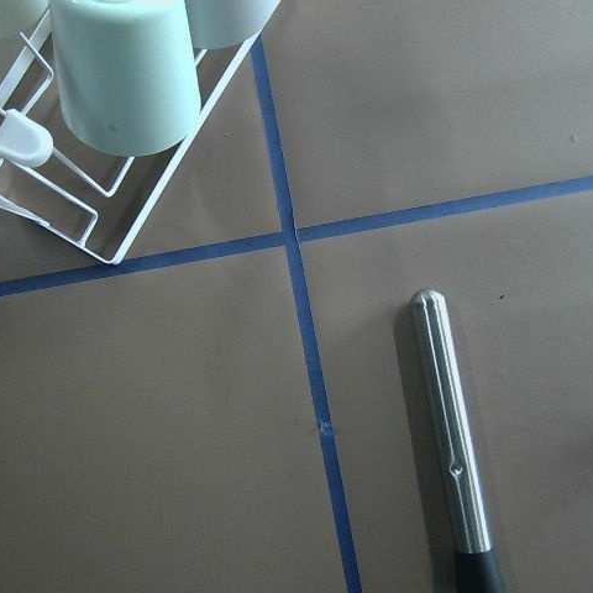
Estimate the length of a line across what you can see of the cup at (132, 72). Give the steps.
Physical span ≈ 6.8 cm
Opposite edges: (59, 82), (195, 65)
Span in pixels = sqrt((195 - 59)^2 + (82 - 65)^2) = 137 px
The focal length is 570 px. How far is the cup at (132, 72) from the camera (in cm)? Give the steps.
Depth = focal length * physical span / span in pixels = 570 * 6.8 / 137 = 28.3 cm
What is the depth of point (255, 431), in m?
0.396
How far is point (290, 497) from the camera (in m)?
0.394
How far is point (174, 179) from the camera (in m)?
0.401
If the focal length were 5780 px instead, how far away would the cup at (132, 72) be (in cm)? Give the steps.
Depth = focal length * physical span / span in pixels = 5780 * 6.8 / 137 = 286.9 cm
